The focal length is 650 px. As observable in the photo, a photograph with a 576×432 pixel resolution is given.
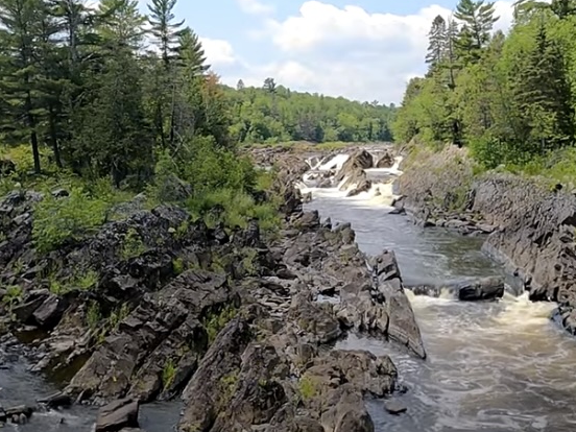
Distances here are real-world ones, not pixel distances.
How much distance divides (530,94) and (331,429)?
144ft

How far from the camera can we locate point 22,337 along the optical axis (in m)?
23.8

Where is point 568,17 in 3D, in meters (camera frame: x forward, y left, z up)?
(59.74, -25.05, 17.82)

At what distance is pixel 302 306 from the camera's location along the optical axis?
26.6m

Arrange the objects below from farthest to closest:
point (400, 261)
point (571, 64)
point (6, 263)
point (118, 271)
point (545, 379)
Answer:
point (571, 64)
point (400, 261)
point (6, 263)
point (118, 271)
point (545, 379)

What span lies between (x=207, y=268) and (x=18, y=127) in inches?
841

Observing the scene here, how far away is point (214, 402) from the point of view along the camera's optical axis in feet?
57.9

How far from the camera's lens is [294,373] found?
2008 cm

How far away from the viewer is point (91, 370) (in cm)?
1943

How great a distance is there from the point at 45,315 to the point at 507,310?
768 inches

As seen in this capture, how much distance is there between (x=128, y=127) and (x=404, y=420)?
90.2 feet

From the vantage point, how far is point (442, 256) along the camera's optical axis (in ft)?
133

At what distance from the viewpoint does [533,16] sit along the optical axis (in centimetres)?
6676

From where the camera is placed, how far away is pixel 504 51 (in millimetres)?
64329

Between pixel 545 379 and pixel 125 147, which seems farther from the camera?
pixel 125 147

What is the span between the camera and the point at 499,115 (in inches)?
2257

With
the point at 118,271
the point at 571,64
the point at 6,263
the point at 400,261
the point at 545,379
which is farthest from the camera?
the point at 571,64

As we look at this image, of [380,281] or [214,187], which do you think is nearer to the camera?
[380,281]

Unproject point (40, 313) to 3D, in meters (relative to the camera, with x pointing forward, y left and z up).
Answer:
(24.94, 9.71, -3.83)

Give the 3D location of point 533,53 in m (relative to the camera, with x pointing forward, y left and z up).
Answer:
(53.01, -19.55, 12.95)

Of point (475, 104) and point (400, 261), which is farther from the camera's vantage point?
point (475, 104)

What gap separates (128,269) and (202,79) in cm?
4065

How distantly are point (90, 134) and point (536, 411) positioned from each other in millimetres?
30066
